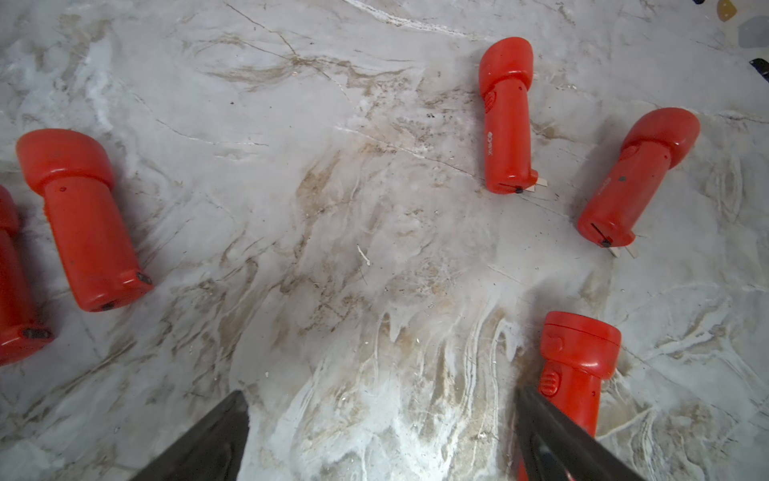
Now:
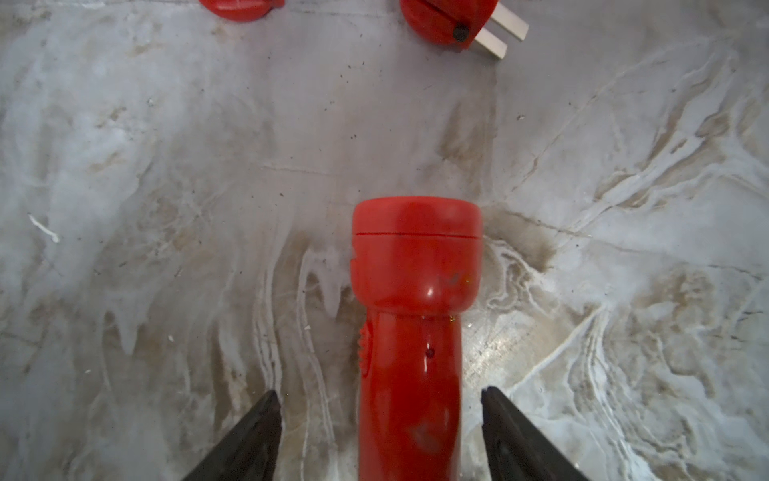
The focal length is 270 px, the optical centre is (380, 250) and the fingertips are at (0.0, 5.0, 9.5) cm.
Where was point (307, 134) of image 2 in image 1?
[513, 258]
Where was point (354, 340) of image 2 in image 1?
[518, 378]
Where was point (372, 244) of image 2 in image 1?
[566, 332]
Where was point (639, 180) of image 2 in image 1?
[679, 344]
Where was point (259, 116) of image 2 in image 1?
[490, 240]
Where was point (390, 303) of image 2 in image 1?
[574, 362]
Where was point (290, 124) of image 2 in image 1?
[506, 249]
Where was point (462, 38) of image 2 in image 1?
[605, 246]
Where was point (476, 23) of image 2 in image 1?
[616, 243]
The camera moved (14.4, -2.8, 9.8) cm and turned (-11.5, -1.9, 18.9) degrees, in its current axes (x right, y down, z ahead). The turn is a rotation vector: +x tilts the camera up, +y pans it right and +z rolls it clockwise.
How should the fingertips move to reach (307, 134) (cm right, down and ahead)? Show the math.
Same point in image 1: (513, 258)
Lens distortion: small
With the camera's turn undone = (513, 258) rotated by (11.5, 1.9, -18.9) degrees = (515, 156)
Parallax in x = 515 − 307 = 208 px
Pixels from centre = 515 − 380 = 135 px
Depth = (focal length × move right − pixels from centre × move ahead) / parallax = (270 × 14.4 − 135 × 9.8) / 208 = (3888 − 1323) / 208 = 2565 / 208 = 12.3 cm
Right of the camera ≈ -3.3 cm
Down from the camera ≈ -5.0 cm
From the fingertips = (right, down, depth) − fingertips = (-3.3, -5.0, 12.3) − (0.0, 5.0, 9.5) = (-3.3, -10.0, 2.8) cm
Would closing now pinch that exact spot? no
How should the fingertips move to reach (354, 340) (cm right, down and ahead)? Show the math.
Same point in image 1: (518, 378)
Lens distortion: small
With the camera's turn undone = (518, 378) rotated by (11.5, 1.9, -18.9) degrees = (546, 270)
Parallax in x = 546 − 354 = 192 px
Pixels from centre = 546 − 380 = 166 px
Depth = (focal length × move right − pixels from centre × move ahead) / parallax = (270 × 14.4 − 166 × 9.8) / 192 = (3888 − 1626.8) / 192 = 2261.2 / 192 = 11.8 cm
Right of the camera ≈ -1.1 cm
Down from the camera ≈ 3.7 cm
From the fingertips = (right, down, depth) − fingertips = (-1.1, 3.7, 11.8) − (0.0, 5.0, 9.5) = (-1.1, -1.3, 2.3) cm
Would closing now pinch that exact spot? no
